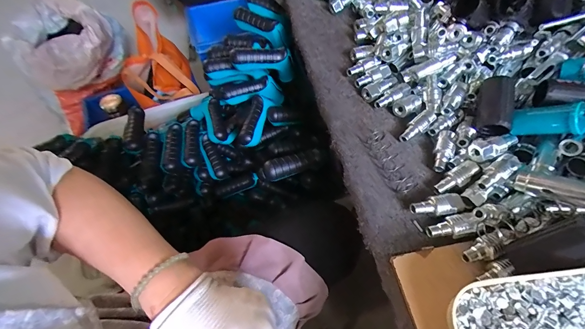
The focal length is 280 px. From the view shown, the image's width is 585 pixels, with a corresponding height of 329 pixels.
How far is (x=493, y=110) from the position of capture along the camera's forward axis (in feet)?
1.023

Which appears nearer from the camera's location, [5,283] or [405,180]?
[5,283]

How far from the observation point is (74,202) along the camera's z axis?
0.885 ft

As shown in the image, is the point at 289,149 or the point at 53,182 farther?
the point at 289,149

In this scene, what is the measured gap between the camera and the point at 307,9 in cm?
50.5

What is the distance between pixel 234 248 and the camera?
423 millimetres

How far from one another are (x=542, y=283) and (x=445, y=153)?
0.153m

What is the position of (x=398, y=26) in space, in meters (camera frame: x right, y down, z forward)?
(0.150, -0.195, 0.397)

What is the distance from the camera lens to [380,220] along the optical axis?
0.299 m

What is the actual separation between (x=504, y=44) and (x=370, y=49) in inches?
6.60

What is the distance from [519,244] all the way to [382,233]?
0.113 m

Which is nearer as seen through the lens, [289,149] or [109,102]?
[289,149]

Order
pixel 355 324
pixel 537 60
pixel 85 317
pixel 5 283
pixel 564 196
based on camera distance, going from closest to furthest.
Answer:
pixel 5 283
pixel 85 317
pixel 564 196
pixel 537 60
pixel 355 324

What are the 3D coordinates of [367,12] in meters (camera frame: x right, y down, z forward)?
(0.121, -0.245, 0.452)

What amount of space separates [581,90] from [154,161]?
2.110 ft

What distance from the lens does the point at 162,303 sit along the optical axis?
0.227 m

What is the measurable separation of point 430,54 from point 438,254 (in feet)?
0.828

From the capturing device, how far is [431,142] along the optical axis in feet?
1.147

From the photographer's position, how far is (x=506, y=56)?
34.8 cm

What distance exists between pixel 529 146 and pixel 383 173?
167mm

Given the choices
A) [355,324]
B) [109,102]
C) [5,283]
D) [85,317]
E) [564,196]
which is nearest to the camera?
[5,283]

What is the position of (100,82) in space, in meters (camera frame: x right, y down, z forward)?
(-0.775, -0.333, 1.132)

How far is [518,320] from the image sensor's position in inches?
7.84
